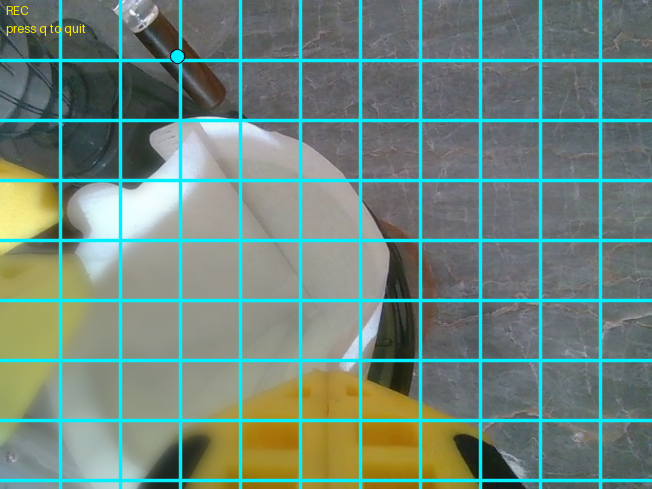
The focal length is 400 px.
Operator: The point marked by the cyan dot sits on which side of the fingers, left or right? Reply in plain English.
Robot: The side of the gripper that the point marked by the cyan dot is on is the left.
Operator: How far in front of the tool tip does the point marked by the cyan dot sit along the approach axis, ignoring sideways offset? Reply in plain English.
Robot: The along-axis distance from the fingertips to the point marked by the cyan dot works out to 197 millimetres.
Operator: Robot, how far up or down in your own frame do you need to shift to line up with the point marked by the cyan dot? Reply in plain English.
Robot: Aligning the fingers with the point marked by the cyan dot, as seen in the wrist camera, takes a vertical move of 68 millimetres up.
